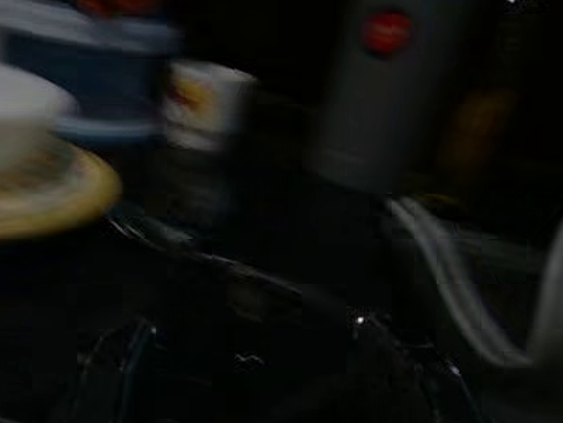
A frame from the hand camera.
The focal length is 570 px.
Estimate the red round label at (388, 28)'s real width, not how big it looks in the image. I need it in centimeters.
Around 4.3 centimeters.
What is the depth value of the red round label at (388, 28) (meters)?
Around 0.534 meters.
